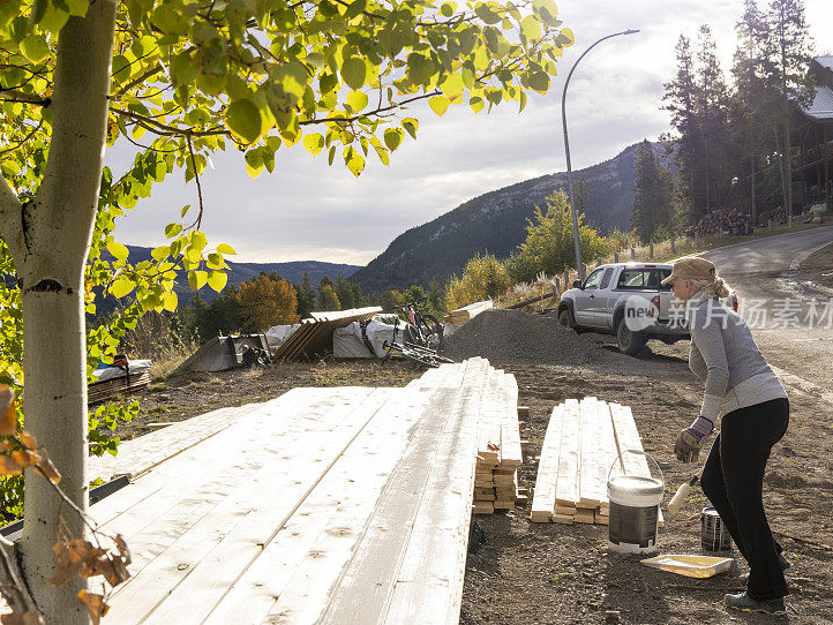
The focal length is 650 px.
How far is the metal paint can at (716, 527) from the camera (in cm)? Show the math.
Opposite edges: (711, 507), (711, 552)
Real size ≈ 34.7 cm
Apparent size = 552 - 507 = 45 px
Distance from the camera = focal length · real size / apparent size = 650 · 34.7 / 45 = 501.2 cm
